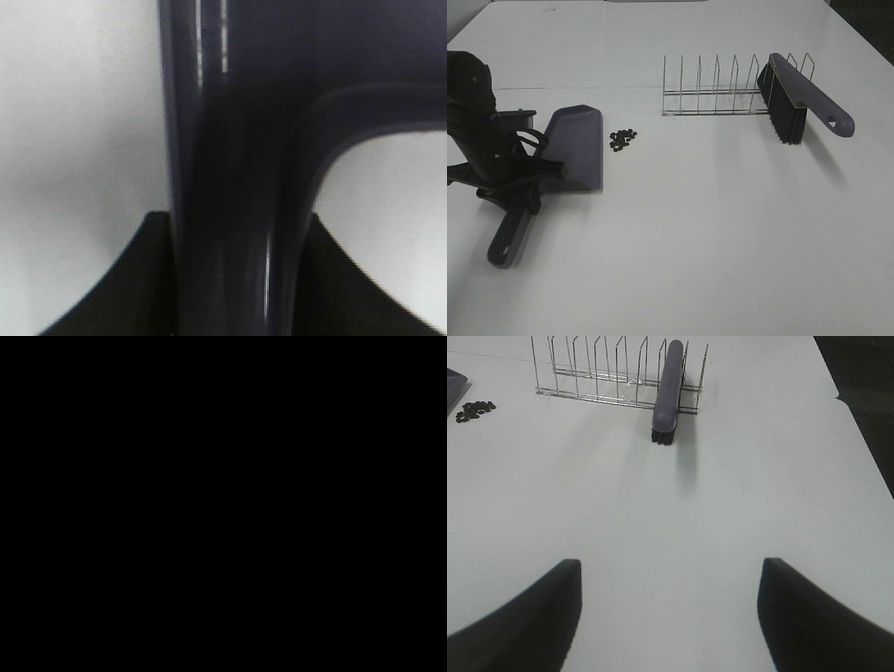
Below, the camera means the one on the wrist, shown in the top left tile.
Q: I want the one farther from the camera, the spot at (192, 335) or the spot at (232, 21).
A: The spot at (192, 335)
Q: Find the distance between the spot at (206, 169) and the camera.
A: 12.8 centimetres
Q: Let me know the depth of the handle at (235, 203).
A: 13.0 centimetres
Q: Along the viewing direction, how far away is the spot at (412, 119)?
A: 13.0 centimetres
